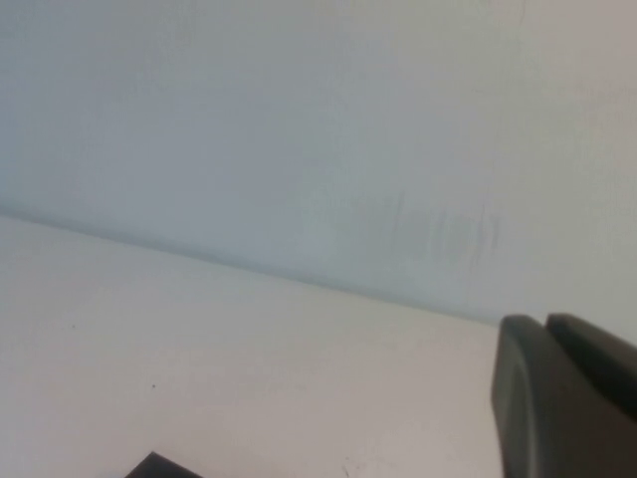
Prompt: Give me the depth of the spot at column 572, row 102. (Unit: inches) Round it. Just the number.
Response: 25

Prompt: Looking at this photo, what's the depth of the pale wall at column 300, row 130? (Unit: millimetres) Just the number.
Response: 733

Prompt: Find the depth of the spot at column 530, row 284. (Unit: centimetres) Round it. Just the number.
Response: 73

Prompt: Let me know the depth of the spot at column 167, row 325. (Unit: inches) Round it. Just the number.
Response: 28

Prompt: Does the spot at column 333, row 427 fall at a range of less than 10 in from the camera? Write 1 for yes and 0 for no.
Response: 0

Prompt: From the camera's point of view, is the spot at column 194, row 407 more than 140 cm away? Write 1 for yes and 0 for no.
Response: 0

